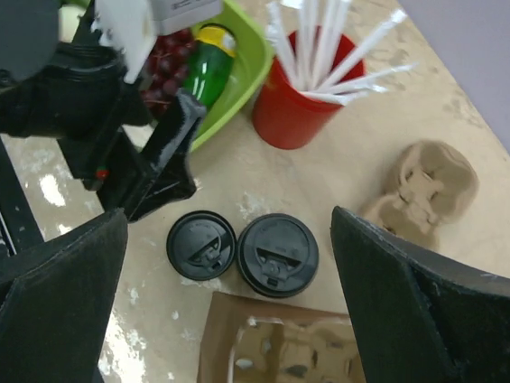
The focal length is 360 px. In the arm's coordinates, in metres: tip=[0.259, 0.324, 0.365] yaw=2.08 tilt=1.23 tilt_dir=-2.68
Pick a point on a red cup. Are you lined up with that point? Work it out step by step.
Red cup: pixel (288, 118)
Spot straight below the gripper: (199, 273)
Error right in the picture ≈ 0.104 m
Error up in the picture ≈ 0.182 m
Picture right, in the arm's axes = (cos(yaw), sin(yaw)) = (cos(2.08), sin(2.08)) = (-0.487, 0.873)
Picture up, in the arm's axes = (-sin(yaw), cos(yaw)) = (-0.873, -0.487)
Move = error right * picture right + error up * picture up = 0.104 * (-0.487, 0.873) + 0.182 * (-0.873, -0.487) = (-0.210, 0.002) m
New position = tip + move = (0.259, 0.324) + (-0.210, 0.002) = (0.049, 0.326) m
Length of the move = sqrt((-0.210)^2 + 0.002^2) = 0.210 m
Lined up (within 0.02 m)? 0.210 >= 0.02, so no
